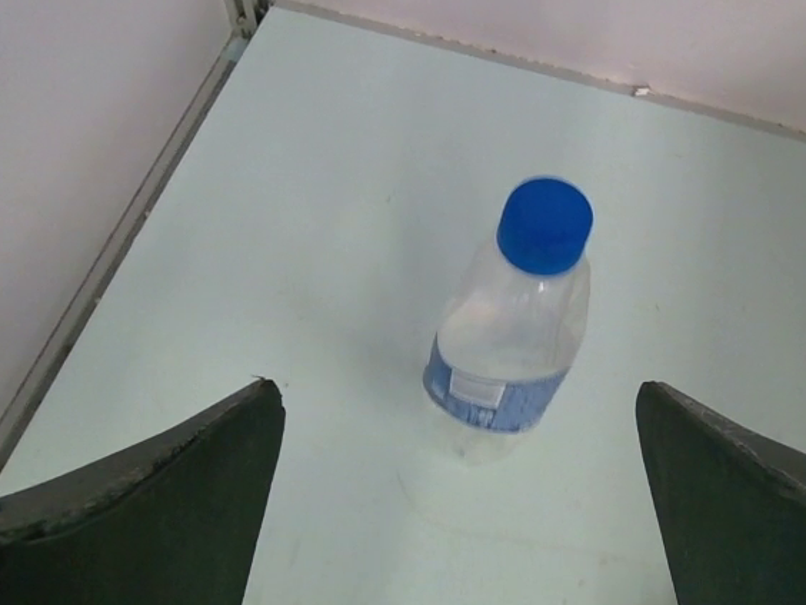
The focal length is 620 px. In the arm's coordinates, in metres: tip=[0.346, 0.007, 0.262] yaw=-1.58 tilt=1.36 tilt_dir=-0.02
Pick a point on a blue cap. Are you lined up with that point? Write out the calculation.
Blue cap: pixel (546, 212)
Where the gripper would land if it went straight down: (424, 538)
Offset right in the image ≈ 0.031 m
Offset up in the image ≈ 0.071 m
Image right, in the arm's axes = (cos(yaw), sin(yaw)) = (cos(-1.58), sin(-1.58)) = (-0.009, -1.000)
Image up, in the arm's axes = (-sin(yaw), cos(yaw)) = (1.000, -0.009)
Move = offset right × image right + offset up × image up = 0.031 × (-0.009, -1.000) + 0.071 × (1.000, -0.009) = (0.071, -0.032) m
Goal = tip + move = (0.346, 0.007) + (0.071, -0.032) = (0.417, -0.025) m
Length of the move = √(0.071² + (-0.032)²) = 0.078 m
Lined up (within 0.02 m)? 0.078 ≥ 0.02, so no
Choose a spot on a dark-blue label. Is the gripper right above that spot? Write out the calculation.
Dark-blue label: pixel (499, 406)
Where the gripper would land if it went straight down: (424, 538)
Offset right in the image ≈ 0.033 m
Offset up in the image ≈ 0.048 m
Image right, in the arm's axes = (cos(yaw), sin(yaw)) = (cos(-1.58), sin(-1.58)) = (-0.009, -1.000)
Image up, in the arm's axes = (-sin(yaw), cos(yaw)) = (1.000, -0.009)
Move = offset right × image right + offset up × image up = 0.033 × (-0.009, -1.000) + 0.048 × (1.000, -0.009) = (0.048, -0.033) m
Goal = tip + move = (0.346, 0.007) + (0.048, -0.033) = (0.394, -0.026) m
Length of the move = √(0.048² + (-0.033)²) = 0.058 m
Lined up (within 0.02 m)? 0.058 ≥ 0.02, so no
